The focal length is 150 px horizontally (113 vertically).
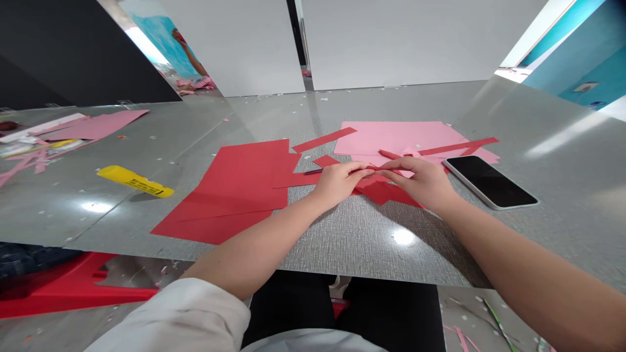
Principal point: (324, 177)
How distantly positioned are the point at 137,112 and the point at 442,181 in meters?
1.26

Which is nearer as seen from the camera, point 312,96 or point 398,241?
point 398,241

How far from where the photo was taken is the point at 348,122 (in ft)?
1.70

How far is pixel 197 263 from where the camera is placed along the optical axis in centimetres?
17.9

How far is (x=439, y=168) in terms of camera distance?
191 mm

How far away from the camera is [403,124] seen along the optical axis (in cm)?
46.8

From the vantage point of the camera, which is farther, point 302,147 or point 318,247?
point 302,147

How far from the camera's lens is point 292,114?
1.961ft

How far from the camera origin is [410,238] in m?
0.23

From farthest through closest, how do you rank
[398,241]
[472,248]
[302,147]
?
[302,147] → [398,241] → [472,248]

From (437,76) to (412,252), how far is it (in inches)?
37.58

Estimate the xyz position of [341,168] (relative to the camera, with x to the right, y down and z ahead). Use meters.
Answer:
(0.024, -0.017, 0.221)

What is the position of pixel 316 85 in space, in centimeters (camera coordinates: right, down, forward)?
(-4.0, -59.4, 75.2)

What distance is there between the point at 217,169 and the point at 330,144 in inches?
12.03

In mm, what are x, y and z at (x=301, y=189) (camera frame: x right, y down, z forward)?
(-49, 35, 322)

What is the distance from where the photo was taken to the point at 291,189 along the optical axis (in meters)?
0.32

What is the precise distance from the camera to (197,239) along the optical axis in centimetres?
26.0

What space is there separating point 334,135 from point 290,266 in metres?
0.42

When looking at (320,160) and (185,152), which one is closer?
(320,160)

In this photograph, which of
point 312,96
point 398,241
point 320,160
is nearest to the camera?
point 398,241

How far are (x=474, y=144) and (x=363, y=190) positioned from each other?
33.3 centimetres

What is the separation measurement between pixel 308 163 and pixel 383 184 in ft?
0.60

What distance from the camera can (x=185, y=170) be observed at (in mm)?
400
